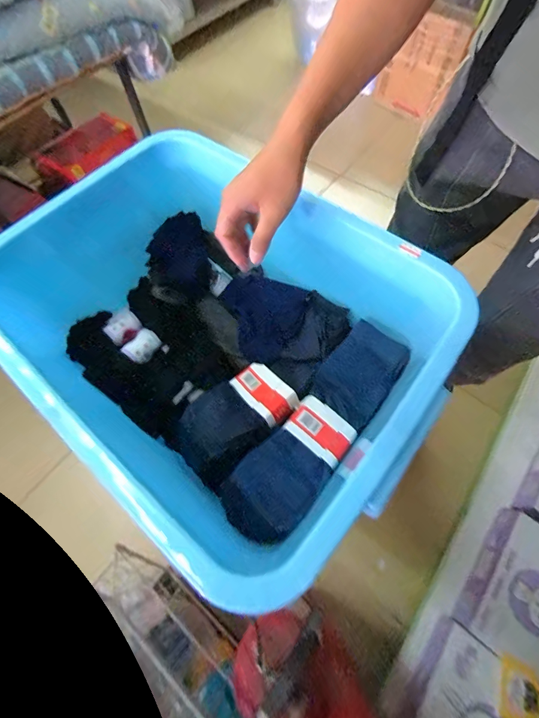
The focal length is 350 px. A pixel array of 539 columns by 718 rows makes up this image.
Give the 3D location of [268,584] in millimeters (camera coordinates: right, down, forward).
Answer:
(-1, 158, 269)

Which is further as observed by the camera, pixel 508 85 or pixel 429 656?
pixel 429 656

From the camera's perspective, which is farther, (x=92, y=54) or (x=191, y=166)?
(x=92, y=54)

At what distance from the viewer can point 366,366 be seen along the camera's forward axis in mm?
482

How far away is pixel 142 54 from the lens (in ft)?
3.134

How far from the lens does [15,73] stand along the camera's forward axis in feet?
2.557

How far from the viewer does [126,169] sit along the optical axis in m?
0.471

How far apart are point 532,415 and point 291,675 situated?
0.804 metres

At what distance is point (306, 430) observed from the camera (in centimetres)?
46.2

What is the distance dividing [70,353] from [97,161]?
1110 mm

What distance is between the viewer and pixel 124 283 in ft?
1.838

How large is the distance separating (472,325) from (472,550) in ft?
2.236

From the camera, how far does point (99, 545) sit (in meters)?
0.739

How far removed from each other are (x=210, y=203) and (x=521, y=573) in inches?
34.79

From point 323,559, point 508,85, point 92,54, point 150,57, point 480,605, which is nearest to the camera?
point 323,559

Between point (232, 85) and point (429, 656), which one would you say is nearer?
point (429, 656)

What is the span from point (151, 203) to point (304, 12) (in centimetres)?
157.0

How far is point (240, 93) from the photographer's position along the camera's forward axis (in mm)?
1873

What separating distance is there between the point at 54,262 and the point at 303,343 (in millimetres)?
369

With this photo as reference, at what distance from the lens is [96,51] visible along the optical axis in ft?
2.859

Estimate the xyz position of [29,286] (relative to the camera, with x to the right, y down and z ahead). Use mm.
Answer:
(-316, -98, 455)

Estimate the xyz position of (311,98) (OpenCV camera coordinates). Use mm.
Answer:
(40, -246, 304)

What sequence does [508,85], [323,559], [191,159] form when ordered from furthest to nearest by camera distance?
[191,159]
[508,85]
[323,559]
